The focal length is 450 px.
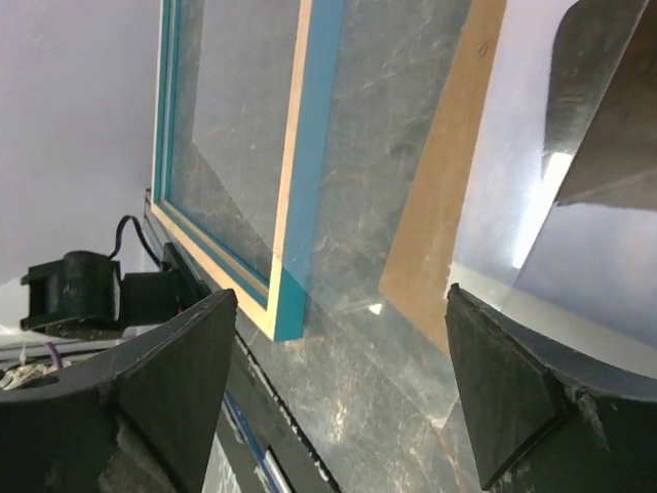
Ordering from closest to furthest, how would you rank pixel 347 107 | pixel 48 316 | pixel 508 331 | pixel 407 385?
pixel 508 331
pixel 407 385
pixel 347 107
pixel 48 316

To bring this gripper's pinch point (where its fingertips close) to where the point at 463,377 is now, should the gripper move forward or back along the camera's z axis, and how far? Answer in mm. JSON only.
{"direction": "back", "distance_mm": 24}

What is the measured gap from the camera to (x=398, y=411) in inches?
8.32

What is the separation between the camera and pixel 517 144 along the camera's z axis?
15.2cm

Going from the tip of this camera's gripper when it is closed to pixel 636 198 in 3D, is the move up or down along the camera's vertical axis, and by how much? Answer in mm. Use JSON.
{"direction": "up", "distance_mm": 31}

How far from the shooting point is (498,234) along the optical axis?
15.9 cm

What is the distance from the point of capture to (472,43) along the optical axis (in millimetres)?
170

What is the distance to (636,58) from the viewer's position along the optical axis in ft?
0.393

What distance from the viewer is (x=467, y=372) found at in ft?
0.396

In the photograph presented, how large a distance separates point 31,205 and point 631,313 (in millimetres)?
798

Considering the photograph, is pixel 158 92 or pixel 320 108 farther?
pixel 158 92

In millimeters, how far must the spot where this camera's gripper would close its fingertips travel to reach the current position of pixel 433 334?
60

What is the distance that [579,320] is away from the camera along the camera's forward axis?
0.134 metres

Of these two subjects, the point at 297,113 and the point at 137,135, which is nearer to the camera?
the point at 297,113

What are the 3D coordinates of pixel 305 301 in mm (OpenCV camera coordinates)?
(-15, 36, 290)

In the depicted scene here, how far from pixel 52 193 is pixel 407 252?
693mm

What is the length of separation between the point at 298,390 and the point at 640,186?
0.782ft

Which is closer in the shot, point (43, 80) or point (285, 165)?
point (285, 165)

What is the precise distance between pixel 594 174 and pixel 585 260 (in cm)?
2.6

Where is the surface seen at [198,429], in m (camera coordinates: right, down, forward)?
(-0.032, 0.045, 0.111)

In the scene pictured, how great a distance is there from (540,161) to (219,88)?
367 mm

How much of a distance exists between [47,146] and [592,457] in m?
0.793

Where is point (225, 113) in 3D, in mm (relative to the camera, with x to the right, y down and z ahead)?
(-97, -126, 425)

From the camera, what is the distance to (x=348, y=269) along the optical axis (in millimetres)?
248

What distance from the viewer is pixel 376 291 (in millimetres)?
225

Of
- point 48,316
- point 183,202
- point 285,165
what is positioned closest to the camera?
point 285,165

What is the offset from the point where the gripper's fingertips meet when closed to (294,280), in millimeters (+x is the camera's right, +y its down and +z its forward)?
(-25, 5, 133)
